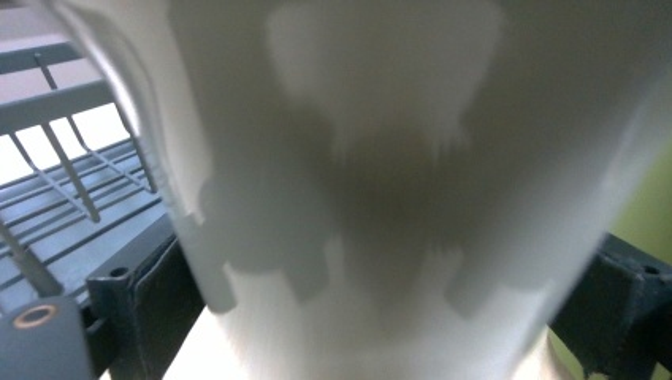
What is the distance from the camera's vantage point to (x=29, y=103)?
0.356 ft

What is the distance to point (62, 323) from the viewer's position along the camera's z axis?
0.056m

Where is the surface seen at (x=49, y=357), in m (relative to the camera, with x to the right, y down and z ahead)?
(-0.042, 0.024, 0.050)

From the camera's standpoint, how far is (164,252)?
0.069 m

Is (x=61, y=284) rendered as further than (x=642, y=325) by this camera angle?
Yes

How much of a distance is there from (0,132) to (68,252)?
0.289 feet

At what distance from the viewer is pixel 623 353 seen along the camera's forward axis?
6.4 centimetres

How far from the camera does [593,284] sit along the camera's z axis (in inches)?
2.59

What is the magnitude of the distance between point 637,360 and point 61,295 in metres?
0.199

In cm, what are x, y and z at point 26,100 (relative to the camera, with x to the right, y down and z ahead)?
(-9.8, -2.8, 10.8)

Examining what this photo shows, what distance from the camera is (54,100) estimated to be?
11.3cm

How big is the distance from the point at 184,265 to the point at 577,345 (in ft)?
0.276

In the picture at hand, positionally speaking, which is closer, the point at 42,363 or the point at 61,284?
the point at 42,363

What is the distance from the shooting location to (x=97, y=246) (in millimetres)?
175

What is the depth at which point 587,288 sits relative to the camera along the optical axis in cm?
6.7
